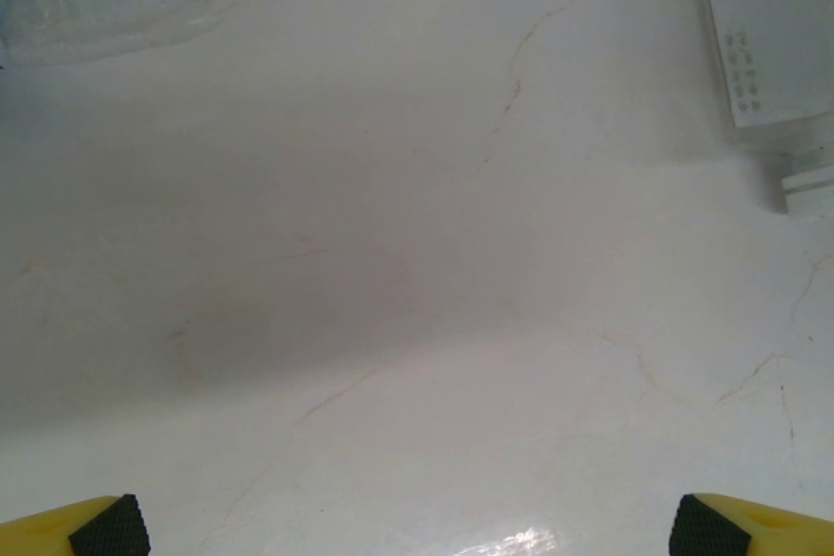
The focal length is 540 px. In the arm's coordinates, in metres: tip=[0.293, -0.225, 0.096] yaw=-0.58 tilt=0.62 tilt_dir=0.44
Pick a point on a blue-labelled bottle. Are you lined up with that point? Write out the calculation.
Blue-labelled bottle: at (80, 21)
Where the gripper would land if lowered straight down: (317, 451)
Gap right in the image ≈ -0.067 m
Gap up in the image ≈ 0.125 m
Image right, in the arm's axes = (cos(yaw), sin(yaw)) = (cos(-0.58), sin(-0.58)) = (0.836, -0.548)
Image up, in the arm's axes = (-sin(yaw), cos(yaw)) = (0.548, 0.836)
Move = gap right * image right + gap up * image up = -0.067 * (0.836, -0.548) + 0.125 * (0.548, 0.836) = (0.012, 0.141) m
Target = tip + move = (0.293, -0.225) + (0.012, 0.141) = (0.305, -0.084) m
Length of the move = sqrt(0.012^2 + 0.141^2) = 0.142 m
Lined up (within 0.02 m)? 0.142 >= 0.02, so no
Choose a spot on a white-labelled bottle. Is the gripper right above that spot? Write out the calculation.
White-labelled bottle: at (779, 76)
Where the gripper would land if lowered straight down: (317, 451)
Gap right in the image ≈ 0.205 m
Gap up in the image ≈ 0.150 m
Image right, in the arm's axes = (cos(yaw), sin(yaw)) = (cos(-0.58), sin(-0.58)) = (0.836, -0.548)
Image up, in the arm's axes = (-sin(yaw), cos(yaw)) = (0.548, 0.836)
Move = gap right * image right + gap up * image up = 0.205 * (0.836, -0.548) + 0.150 * (0.548, 0.836) = (0.254, 0.013) m
Target = tip + move = (0.293, -0.225) + (0.254, 0.013) = (0.547, -0.212) m
Length of the move = sqrt(0.254^2 + 0.013^2) = 0.254 m
Lined up (within 0.02 m)? 0.254 >= 0.02, so no
